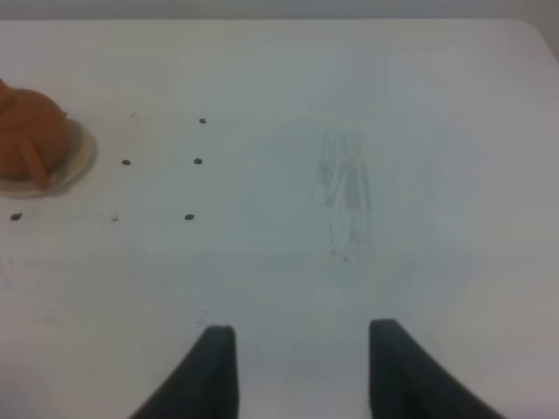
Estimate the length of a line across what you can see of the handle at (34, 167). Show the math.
Physical span: about 4.7 cm
Opposite edges: (23, 140), (44, 189)
Apparent span = sqrt((44 - 23)^2 + (189 - 140)^2) = 53 px
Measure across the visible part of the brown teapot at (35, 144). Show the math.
Physical span: about 8.4 cm
Opposite edges: (35, 92), (35, 184)
Apparent span = 184 - 92 = 92 px
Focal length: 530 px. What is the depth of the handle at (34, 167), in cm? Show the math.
Distance = focal length * physical span / apparent span = 530 * 4.7 / 53 = 47.0 cm
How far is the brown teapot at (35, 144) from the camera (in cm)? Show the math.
Distance = focal length * physical span / apparent span = 530 * 8.4 / 92 = 48.4 cm
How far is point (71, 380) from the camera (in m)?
0.38
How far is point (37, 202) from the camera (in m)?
0.49
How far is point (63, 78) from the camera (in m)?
0.61
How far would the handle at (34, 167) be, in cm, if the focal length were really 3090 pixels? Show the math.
Distance = focal length * physical span / apparent span = 3090 * 4.7 / 53 = 274.0 cm
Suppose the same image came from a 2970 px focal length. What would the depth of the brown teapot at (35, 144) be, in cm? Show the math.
Distance = focal length * physical span / apparent span = 2970 * 8.4 / 92 = 271.2 cm
